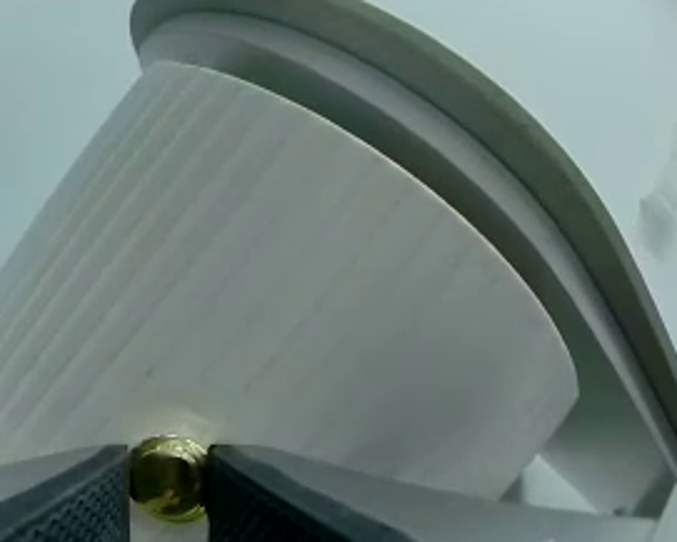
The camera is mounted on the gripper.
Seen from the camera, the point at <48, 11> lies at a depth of 80.2 centimetres.
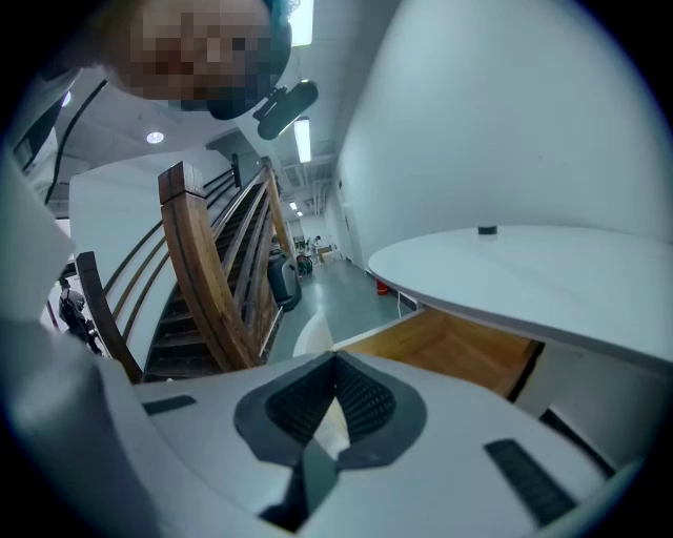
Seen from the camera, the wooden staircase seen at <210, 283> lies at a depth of 54.8 centimetres.
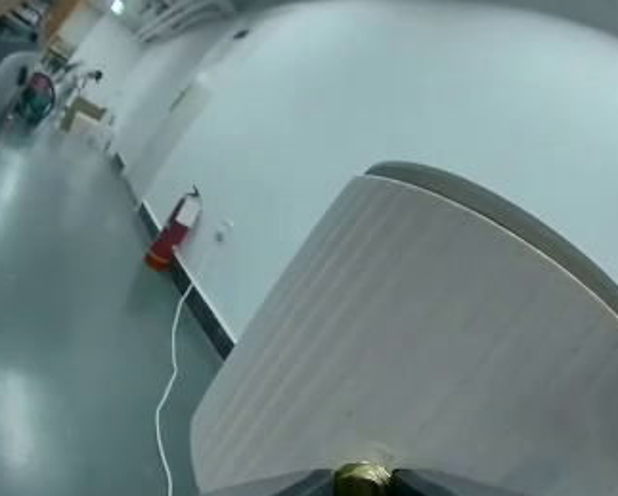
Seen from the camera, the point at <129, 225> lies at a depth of 183.0 centimetres.
